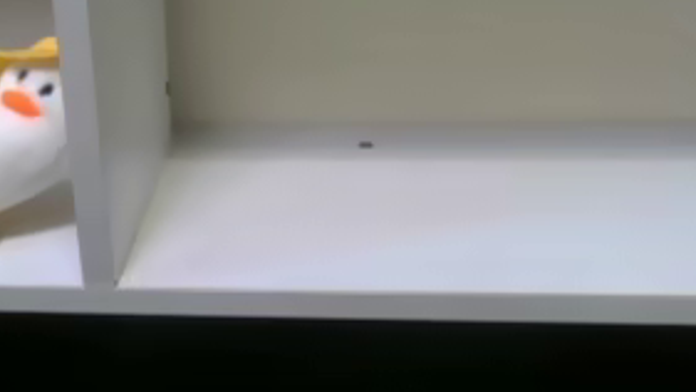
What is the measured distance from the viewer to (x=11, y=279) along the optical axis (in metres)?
0.308

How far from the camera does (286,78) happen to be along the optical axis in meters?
0.486

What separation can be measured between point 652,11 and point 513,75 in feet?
0.259

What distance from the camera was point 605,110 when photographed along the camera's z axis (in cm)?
51.8

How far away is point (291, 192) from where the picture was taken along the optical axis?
1.331 ft

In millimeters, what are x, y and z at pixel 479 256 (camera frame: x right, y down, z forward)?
(52, 26, 350)

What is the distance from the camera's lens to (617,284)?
33.5 cm

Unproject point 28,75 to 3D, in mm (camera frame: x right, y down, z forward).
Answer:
(-133, -51, 325)

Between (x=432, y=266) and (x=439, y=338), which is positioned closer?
(x=432, y=266)

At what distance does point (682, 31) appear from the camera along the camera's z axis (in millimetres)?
505

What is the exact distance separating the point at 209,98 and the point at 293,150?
0.068 meters

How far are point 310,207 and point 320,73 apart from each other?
0.409 feet

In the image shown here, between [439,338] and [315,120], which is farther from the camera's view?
[315,120]

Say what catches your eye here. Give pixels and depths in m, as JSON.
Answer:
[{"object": "white shelf", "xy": [100, 48], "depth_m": 0.287}]

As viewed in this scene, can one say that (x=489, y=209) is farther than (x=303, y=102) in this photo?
No

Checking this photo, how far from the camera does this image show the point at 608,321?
0.328 m

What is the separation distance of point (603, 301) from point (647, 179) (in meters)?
0.130

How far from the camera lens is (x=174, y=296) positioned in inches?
12.27
